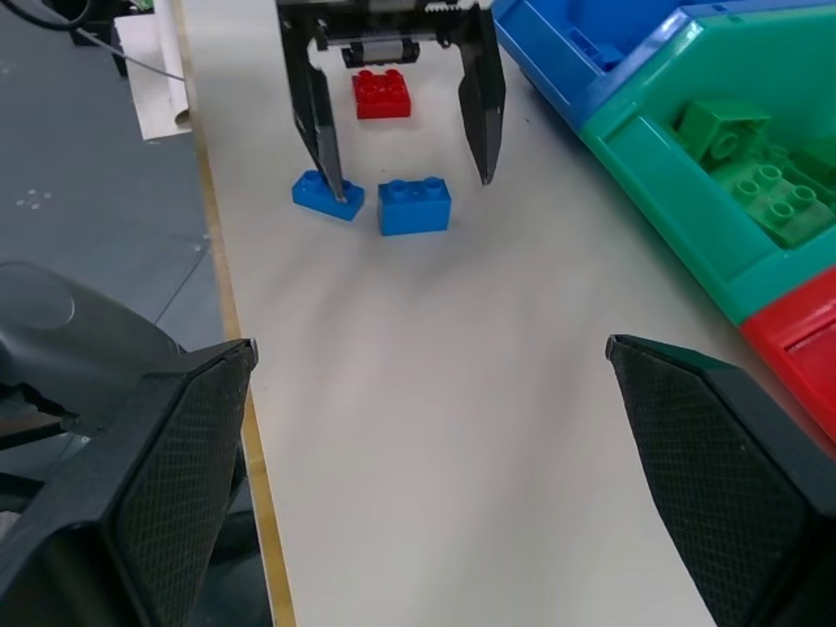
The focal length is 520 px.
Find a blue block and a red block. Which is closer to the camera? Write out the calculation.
Blue block: at (416, 205), depth ≈ 23.6 cm
Red block: at (382, 94), depth ≈ 29.8 cm
Comparison: 23.6 < 29.8
Closer to the camera: blue block
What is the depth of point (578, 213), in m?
0.26
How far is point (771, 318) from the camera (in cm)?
19.0
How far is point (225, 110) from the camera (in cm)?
29.6
